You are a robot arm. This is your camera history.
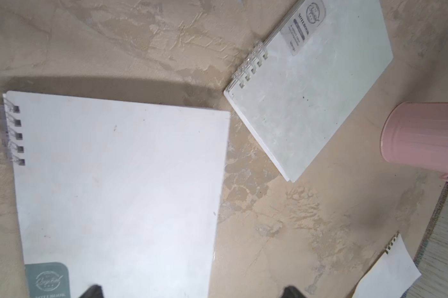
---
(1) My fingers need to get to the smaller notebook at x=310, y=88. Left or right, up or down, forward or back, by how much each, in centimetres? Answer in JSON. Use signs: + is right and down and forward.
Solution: {"right_cm": 13.7, "down_cm": -5.9, "forward_cm": 21.0}
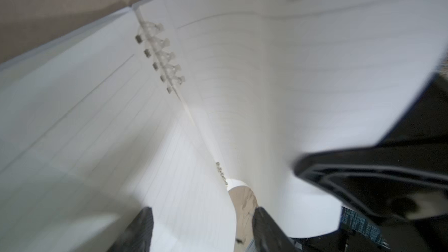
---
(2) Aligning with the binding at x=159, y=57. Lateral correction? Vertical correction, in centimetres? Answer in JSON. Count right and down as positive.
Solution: {"right_cm": -3.1, "down_cm": -7.2}
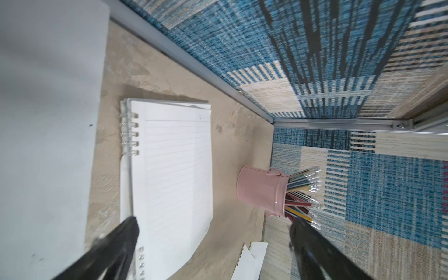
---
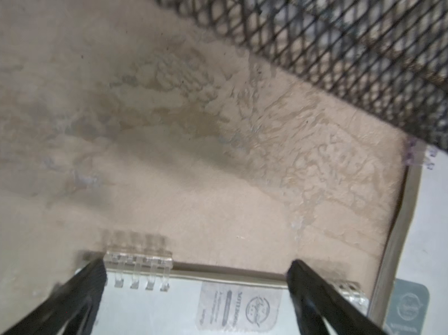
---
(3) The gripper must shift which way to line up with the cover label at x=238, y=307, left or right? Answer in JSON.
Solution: {"result": "right"}
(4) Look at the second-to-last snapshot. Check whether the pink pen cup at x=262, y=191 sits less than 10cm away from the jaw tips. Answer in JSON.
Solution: {"result": false}
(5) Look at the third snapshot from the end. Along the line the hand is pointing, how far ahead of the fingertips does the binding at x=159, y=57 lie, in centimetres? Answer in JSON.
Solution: {"result_cm": 5.9}
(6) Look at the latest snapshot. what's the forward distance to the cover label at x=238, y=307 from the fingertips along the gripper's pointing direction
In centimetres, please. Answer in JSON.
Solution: {"result_cm": 1.1}
